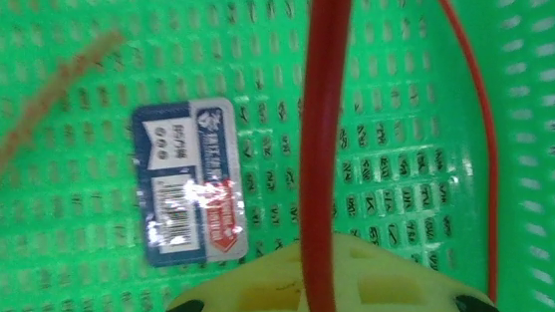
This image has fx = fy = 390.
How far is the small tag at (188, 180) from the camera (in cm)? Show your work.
Actual size: about 5.4 cm
Edges: (180, 103), (198, 261)
Size in the image = sqrt((198 - 180)^2 + (261 - 103)^2) = 159 px
Depth = focal length * actual size / size in the image = 390 * 5.4 / 159 = 13.2 cm
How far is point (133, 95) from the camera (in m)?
0.132
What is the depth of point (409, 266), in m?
0.073
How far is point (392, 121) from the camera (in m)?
0.135
